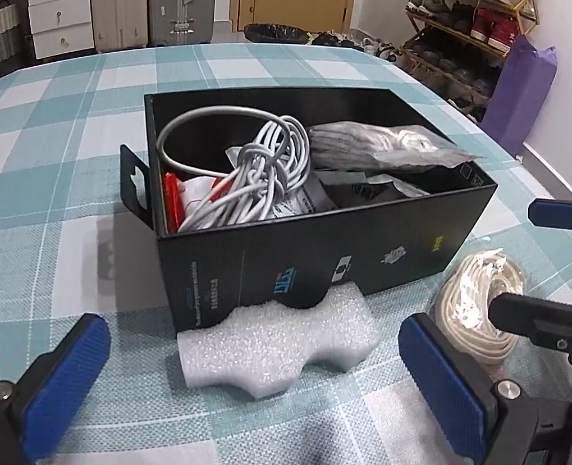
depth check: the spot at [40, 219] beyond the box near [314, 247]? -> Yes
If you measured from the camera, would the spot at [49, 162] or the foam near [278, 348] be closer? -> Of the spot at [49, 162] and the foam near [278, 348], the one in front from the camera's view is the foam near [278, 348].
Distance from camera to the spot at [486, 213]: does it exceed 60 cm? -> No
